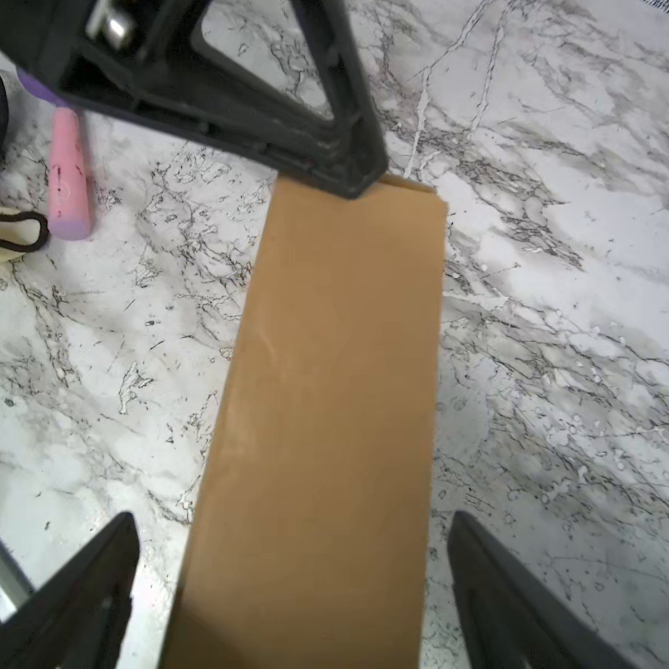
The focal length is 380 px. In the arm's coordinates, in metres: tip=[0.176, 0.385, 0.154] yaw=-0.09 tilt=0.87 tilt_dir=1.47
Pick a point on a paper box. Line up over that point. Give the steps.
Paper box: pixel (334, 377)
Going straight down, the gripper lands at: (293, 533)
Offset right in the picture ≈ 0.010 m
Offset up in the picture ≈ 0.033 m
Picture right, in the arm's axes = (cos(yaw), sin(yaw)) = (cos(-0.09), sin(-0.09)) = (0.996, -0.090)
Picture up, in the arm's axes = (-sin(yaw), cos(yaw)) = (0.090, 0.996)
Move = offset right × picture right + offset up × picture up = 0.010 × (0.996, -0.090) + 0.033 × (0.090, 0.996) = (0.013, 0.032) m
Goal = tip + move = (0.176, 0.385) + (0.013, 0.032) = (0.189, 0.417) m
Length of the move = √(0.013² + 0.032²) = 0.035 m
Lined up already (within 0.02 m)? 0.035 ≥ 0.02, so no
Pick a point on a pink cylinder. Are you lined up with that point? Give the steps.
Pink cylinder: pixel (68, 173)
Going straight down, the gripper lands at: (293, 533)
Offset right in the picture ≈ -0.159 m
Offset up in the picture ≈ 0.205 m
Picture right, in the arm's axes = (cos(yaw), sin(yaw)) = (cos(-0.09), sin(-0.09)) = (0.996, -0.090)
Picture up, in the arm's axes = (-sin(yaw), cos(yaw)) = (0.090, 0.996)
Move = offset right × picture right + offset up × picture up = -0.159 × (0.996, -0.090) + 0.205 × (0.090, 0.996) = (-0.140, 0.218) m
Goal = tip + move = (0.176, 0.385) + (-0.140, 0.218) = (0.036, 0.603) m
Length of the move = √((-0.140)² + 0.218²) = 0.259 m
Lined up (within 0.02 m)? 0.259 ≥ 0.02, so no
